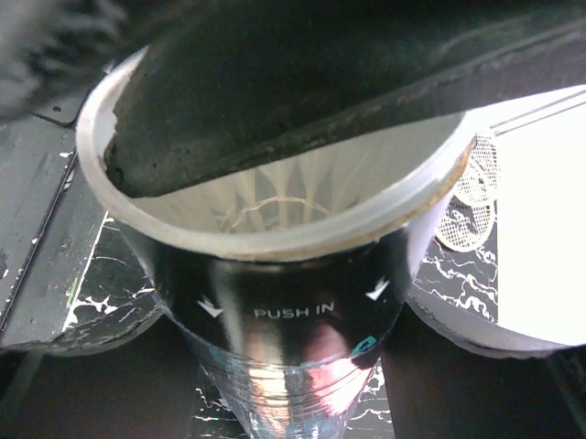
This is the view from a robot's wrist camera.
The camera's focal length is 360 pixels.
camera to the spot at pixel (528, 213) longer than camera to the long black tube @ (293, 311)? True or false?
true
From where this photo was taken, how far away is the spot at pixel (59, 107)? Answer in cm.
It's 32 cm away.
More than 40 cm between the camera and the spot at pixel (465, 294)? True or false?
true
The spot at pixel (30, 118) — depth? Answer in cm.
Roughly 31 cm.
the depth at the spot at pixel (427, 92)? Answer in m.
It's 0.05 m away.
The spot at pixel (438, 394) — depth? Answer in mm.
It's 78 mm away.
